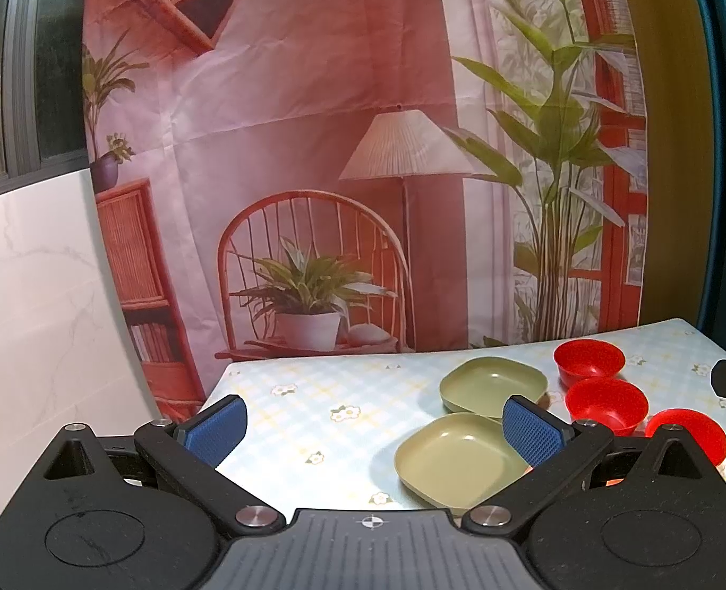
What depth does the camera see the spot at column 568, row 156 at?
60.9 cm
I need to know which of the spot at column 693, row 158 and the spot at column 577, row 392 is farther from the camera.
the spot at column 693, row 158
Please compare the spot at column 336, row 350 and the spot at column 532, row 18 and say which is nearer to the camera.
the spot at column 532, row 18
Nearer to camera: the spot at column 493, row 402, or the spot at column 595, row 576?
the spot at column 595, row 576
